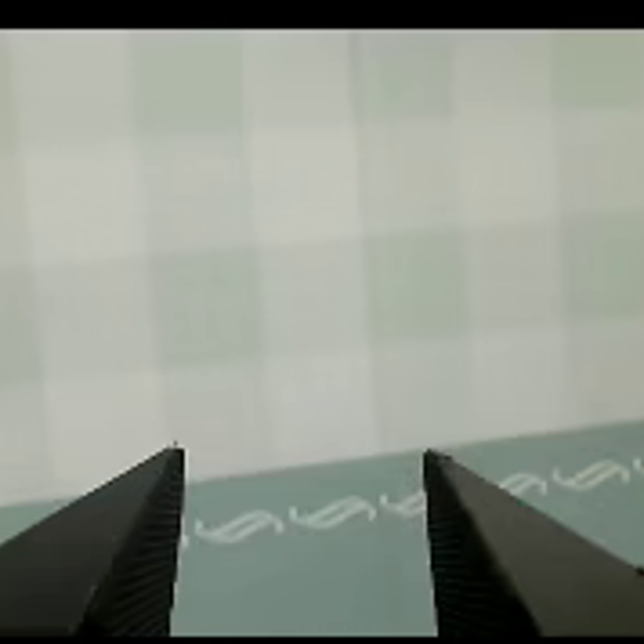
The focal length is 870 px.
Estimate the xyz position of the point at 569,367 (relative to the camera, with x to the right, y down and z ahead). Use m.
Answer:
(0.097, 0.018, 0.340)

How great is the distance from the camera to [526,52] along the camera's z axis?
13.14 inches

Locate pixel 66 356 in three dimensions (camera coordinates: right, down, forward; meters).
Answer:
(-0.089, 0.012, 0.303)

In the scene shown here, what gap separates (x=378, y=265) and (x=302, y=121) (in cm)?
6.0

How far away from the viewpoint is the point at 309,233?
0.319 meters

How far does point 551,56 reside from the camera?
0.336 m

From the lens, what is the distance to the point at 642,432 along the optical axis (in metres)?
0.347

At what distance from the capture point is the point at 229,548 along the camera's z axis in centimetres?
31.5

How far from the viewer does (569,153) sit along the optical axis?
33.8 cm

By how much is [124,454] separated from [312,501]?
71mm

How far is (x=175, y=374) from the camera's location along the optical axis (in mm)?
310

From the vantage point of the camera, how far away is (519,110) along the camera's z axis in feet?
1.095

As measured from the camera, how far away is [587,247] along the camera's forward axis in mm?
341

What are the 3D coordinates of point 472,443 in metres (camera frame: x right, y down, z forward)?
(0.058, 0.047, 0.333)

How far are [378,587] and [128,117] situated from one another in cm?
19.5

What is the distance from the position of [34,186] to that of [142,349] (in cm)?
6.7

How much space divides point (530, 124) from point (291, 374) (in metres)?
0.132

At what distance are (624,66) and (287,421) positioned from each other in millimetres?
190
